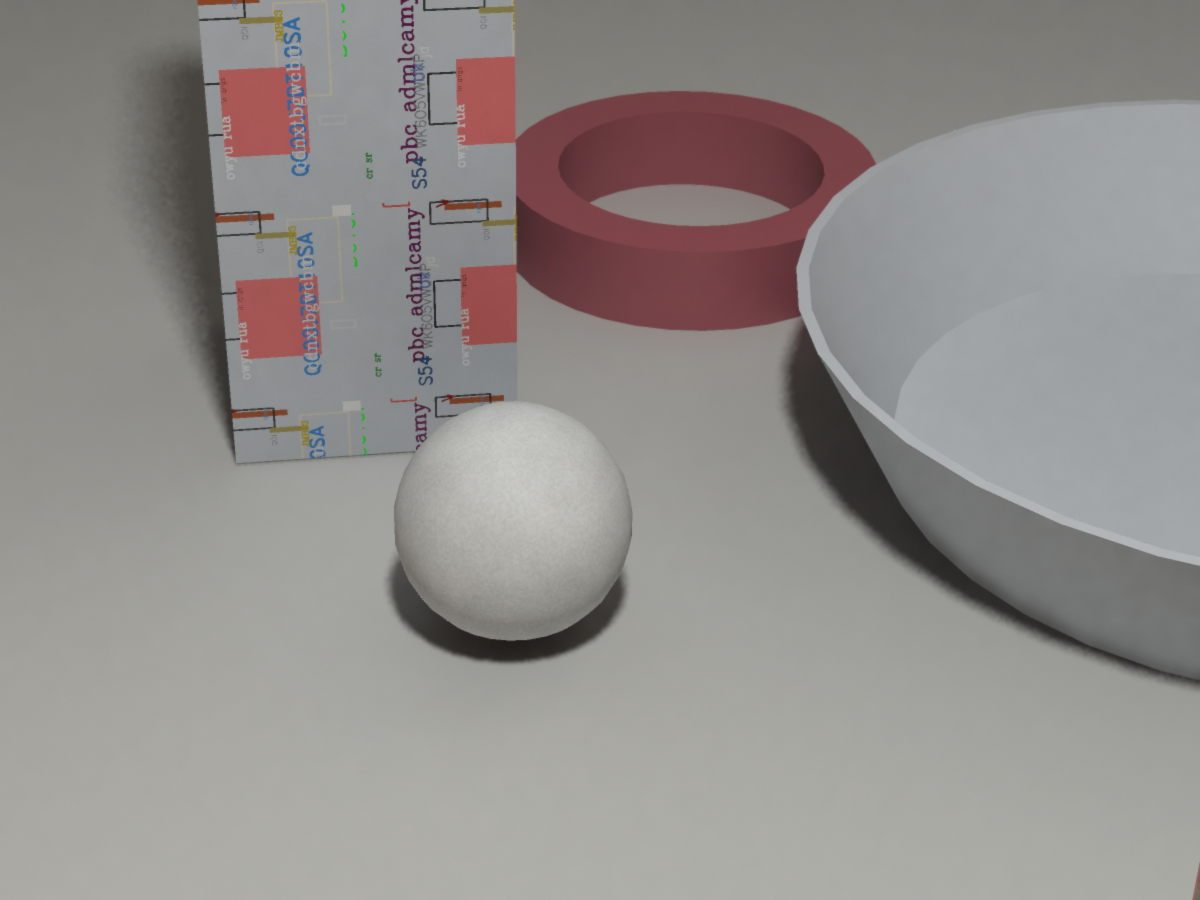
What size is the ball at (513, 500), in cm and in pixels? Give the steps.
Actual span ≈ 5.1 cm
Endpoints: (513, 401), (513, 639)
Apparent span = 639 - 401 = 238 px
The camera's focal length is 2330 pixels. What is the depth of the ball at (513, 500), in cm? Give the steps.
Depth = focal length * actual span / apparent span = 2330 * 5.1 / 238 = 49.9 cm
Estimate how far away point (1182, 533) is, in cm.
54.5
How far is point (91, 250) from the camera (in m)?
0.668
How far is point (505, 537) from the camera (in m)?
0.481
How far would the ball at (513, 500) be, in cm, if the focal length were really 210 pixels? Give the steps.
Depth = focal length * actual span / apparent span = 210 * 5.1 / 238 = 4.5 cm
